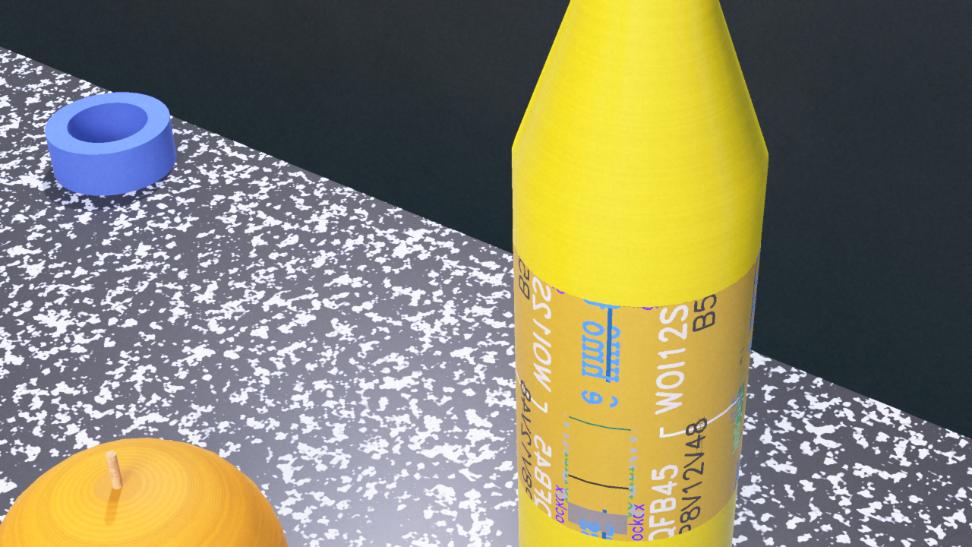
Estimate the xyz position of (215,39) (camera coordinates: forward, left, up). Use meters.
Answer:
(1.117, 0.196, 0.169)

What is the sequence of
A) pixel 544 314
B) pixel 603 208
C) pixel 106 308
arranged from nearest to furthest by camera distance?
pixel 603 208
pixel 544 314
pixel 106 308

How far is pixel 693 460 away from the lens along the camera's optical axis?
0.38m

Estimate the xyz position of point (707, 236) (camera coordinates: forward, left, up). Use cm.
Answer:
(34.3, -4.9, 0.8)

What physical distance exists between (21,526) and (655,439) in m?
0.15

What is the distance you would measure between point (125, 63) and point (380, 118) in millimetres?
265

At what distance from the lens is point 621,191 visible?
336mm

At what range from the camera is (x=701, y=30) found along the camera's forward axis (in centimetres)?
32.9

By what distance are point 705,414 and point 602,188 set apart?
2.80 inches

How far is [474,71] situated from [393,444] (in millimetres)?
519

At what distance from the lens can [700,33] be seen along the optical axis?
329 millimetres

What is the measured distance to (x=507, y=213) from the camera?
1.02m

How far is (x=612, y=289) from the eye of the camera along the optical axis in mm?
349

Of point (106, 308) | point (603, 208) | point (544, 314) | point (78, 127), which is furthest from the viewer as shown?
point (78, 127)

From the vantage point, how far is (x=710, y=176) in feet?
1.11

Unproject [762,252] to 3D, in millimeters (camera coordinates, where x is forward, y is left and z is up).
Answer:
(900, -161, 12)

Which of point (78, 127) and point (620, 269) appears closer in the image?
point (620, 269)

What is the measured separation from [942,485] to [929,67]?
1.189ft

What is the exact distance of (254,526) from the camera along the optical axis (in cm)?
37.8

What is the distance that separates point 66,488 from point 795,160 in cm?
56.4

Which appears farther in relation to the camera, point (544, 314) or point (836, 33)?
point (836, 33)

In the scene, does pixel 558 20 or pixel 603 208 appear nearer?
pixel 603 208

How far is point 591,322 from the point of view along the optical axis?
356mm
